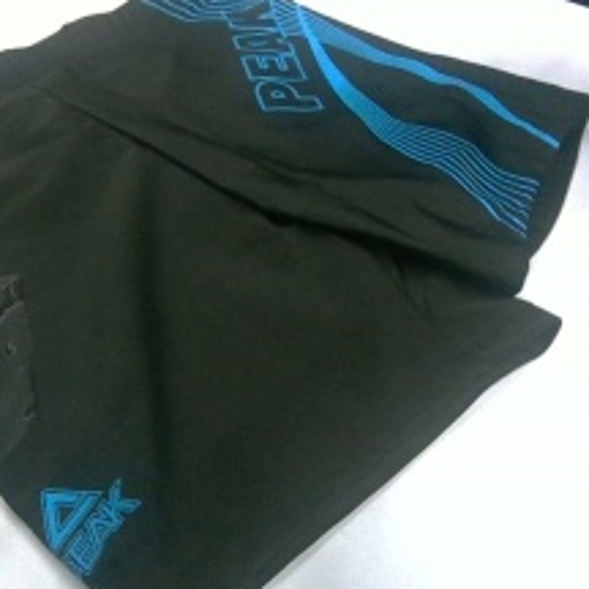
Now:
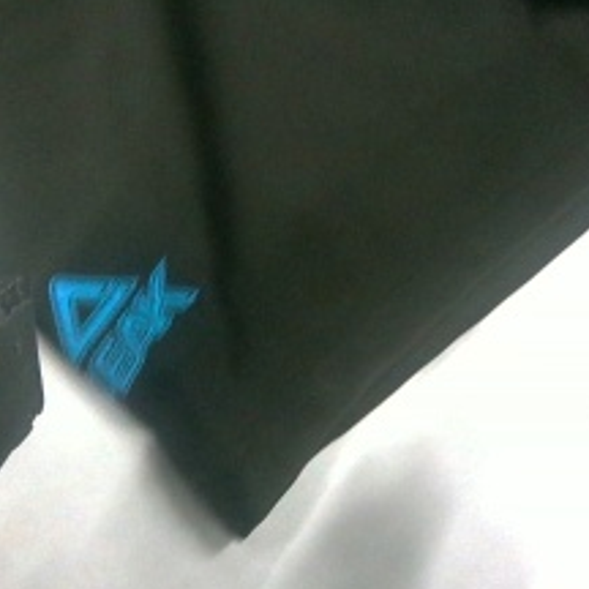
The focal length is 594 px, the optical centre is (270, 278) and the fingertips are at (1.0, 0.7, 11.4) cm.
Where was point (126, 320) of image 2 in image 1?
[92, 520]
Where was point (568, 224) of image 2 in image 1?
[414, 441]
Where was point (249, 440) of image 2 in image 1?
out of view
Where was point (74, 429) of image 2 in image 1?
out of view
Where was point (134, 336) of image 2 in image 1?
[97, 532]
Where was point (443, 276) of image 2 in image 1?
[320, 484]
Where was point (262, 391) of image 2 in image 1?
[184, 573]
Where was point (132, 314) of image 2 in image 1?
[96, 517]
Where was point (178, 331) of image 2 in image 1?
[127, 528]
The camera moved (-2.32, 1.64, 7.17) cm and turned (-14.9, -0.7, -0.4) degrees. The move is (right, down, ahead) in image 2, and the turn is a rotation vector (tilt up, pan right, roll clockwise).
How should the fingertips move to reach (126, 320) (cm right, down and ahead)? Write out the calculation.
In image 1: (92, 520)
Lens distortion: small
Corrected for the turn = (92, 520) rotated by (14.9, 0.7, 0.4) degrees = (110, 352)
Parallax in y = 352 - 320 = 32 px
Pixels from centre = 352 - 278 = 74 px
Depth = (focal length * move down - pixels from centre * move ahead) / parallax = (594 * 1.64 - 74 * 7.17) / 32 = (974.16 - 530.58) / 32 = 443.58 / 32 = 13.9 cm
Right of the camera = (x - centre x) * depth / focal length = (126 - 270) * 13.9 / 594 = -3.4 cm
Down from the camera = (y - centre y) * depth / focal length = (320 - 278) * 13.9 / 594 = 1.0 cm
Offset = (right, down, depth) - fingertips = (-3.4, 1.0, 13.9) - (1.0, 0.7, 11.4) = (-4.4, 0.3, 2.5) cm
Is that point where the fingertips would close? no
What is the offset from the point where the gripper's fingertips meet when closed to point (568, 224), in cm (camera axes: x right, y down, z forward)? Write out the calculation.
In image 1: (414, 441)
Lens distortion: small
Corrected for the turn = (414, 441) rotated by (14.9, 0.7, 0.4) degrees = (416, 284)
Parallax in x = 416 - 568 = -152 px
Pixels from centre = 416 - 270 = 146 px
Depth = (focal length * move right - pixels from centre * move ahead) / parallax = (594 * (-2.32) - 146 * 7.17) / (-152) = (-1378.08 - 1046.82) / (-152) = -2424.9 / (-152) = 16.0 cm
Right of the camera = (x - centre x) * depth / focal length = (568 - 270) * 16.0 / 594 = 8.0 cm
Down from the camera = (y - centre y) * depth / focal length = (224 - 278) * 16.0 / 594 = -1.5 cm
Offset = (right, down, depth) - fingertips = (8.0, -1.5, 16.0) - (1.0, 0.7, 11.4) = (7.0, -2.2, 4.6) cm
Is that point where the fingertips would close? no
